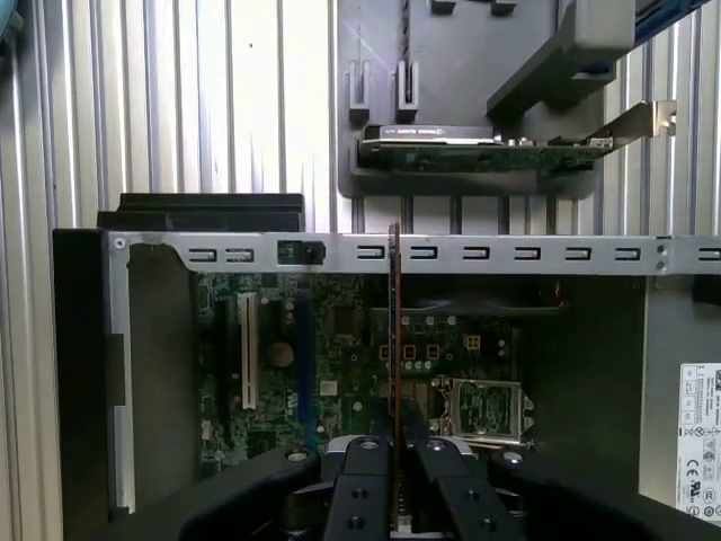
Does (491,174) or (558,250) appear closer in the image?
(558,250)

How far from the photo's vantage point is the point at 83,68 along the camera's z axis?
0.337 m

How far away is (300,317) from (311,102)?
0.167 m

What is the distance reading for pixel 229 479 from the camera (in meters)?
0.100

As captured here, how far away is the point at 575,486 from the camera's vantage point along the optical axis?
9.8 centimetres

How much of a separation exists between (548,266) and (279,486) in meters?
0.140

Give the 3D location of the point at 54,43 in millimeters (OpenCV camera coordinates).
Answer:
(-233, -176, 335)

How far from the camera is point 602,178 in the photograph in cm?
36.1

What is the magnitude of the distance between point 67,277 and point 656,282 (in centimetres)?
26.0

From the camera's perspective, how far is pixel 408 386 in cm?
34.7

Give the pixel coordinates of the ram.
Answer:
(394, 328)

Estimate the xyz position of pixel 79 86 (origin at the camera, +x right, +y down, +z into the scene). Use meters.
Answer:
(-0.216, -0.145, 0.337)

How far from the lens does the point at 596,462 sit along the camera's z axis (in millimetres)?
249

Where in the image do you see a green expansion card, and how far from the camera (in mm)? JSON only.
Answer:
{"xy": [484, 148], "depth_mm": 276}

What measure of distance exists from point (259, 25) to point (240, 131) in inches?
3.25

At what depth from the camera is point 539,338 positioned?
32.3cm

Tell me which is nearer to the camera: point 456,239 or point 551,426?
point 456,239

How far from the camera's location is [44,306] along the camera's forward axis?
0.345m

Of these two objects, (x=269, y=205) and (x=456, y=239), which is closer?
(x=456, y=239)
